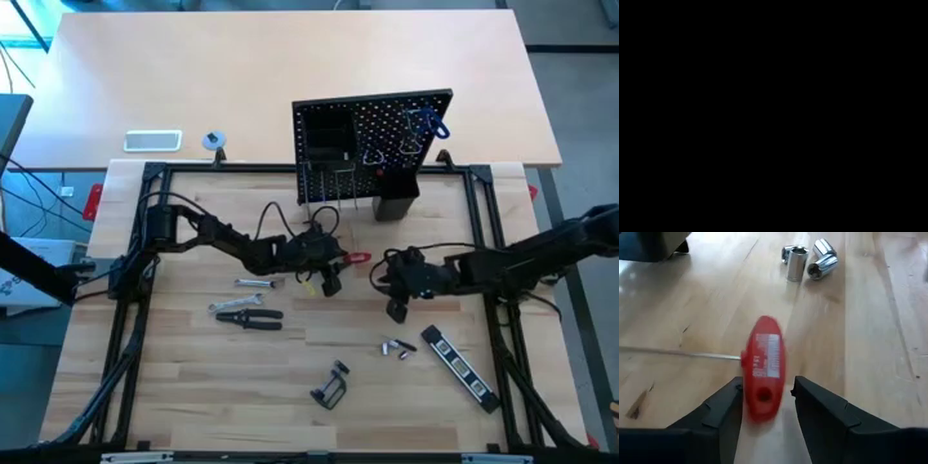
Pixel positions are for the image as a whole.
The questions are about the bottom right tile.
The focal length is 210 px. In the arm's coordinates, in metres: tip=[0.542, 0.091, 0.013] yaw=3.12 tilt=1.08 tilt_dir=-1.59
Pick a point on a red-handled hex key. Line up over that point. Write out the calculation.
Red-handled hex key: pixel (764, 364)
Where the gripper would land: (771, 386)
Error right in the image: about -0.004 m
Error up in the image: about 0.013 m
Image right, in the arm's axes = (cos(yaw), sin(yaw)) = (cos(3.12), sin(3.12)) = (-1.000, 0.022)
Image up, in the arm's axes = (-sin(yaw), cos(yaw)) = (-0.022, -1.000)
Move = error right * image right + error up * image up = -0.004 * (-1.000, 0.022) + 0.013 * (-0.022, -1.000) = (0.004, -0.013) m
Target = tip + move = (0.542, 0.091) + (0.004, -0.013) = (0.546, 0.078) m
Distance to move = sqrt(0.004^2 + (-0.013)^2) = 0.014 m
Lined up already (within 0.02 m)? 0.014 < 0.02, so yes
